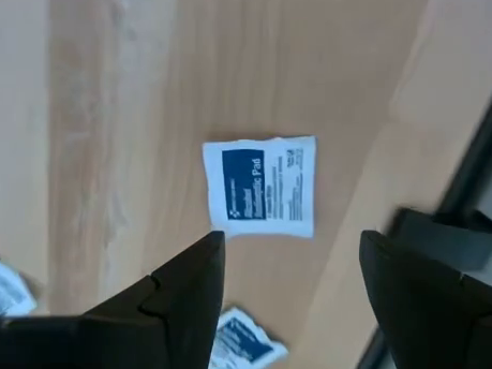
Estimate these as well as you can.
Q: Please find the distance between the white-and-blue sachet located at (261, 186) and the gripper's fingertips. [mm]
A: About 51 millimetres.
